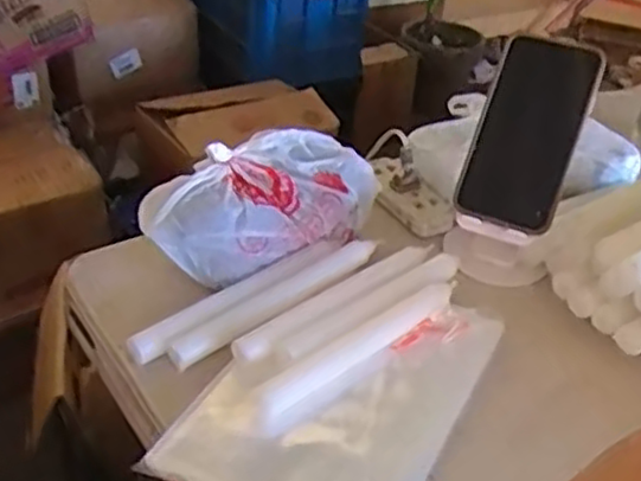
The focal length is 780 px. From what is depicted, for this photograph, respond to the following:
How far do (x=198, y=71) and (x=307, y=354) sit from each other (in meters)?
1.823

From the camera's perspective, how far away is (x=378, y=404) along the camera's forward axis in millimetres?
532

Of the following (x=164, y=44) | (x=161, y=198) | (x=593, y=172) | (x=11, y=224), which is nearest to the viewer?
(x=161, y=198)

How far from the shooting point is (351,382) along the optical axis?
55.3 centimetres

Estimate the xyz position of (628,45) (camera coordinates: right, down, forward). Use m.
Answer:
(0.626, -0.396, 1.595)

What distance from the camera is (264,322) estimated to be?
580mm

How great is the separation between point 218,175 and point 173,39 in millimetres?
1688

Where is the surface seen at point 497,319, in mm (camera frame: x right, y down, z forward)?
(139, 62, 617)

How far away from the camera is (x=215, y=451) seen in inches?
19.52

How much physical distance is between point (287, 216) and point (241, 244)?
0.049 metres

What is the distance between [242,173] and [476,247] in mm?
226

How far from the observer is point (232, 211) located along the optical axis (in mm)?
612

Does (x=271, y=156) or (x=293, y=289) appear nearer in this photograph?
(x=293, y=289)

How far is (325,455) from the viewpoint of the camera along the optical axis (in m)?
0.494

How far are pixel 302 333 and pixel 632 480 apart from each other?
0.359 meters

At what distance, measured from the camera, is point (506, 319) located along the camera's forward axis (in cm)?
62.1

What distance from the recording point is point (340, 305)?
0.598 m

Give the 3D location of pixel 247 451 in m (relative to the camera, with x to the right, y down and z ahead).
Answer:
(-0.047, 0.135, 0.498)

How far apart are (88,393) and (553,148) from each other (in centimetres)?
52.8

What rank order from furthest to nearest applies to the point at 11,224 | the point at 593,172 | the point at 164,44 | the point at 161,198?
the point at 164,44 → the point at 11,224 → the point at 593,172 → the point at 161,198

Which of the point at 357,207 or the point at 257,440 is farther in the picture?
the point at 357,207

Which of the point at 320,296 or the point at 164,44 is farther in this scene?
the point at 164,44

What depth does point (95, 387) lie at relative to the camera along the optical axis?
0.829m
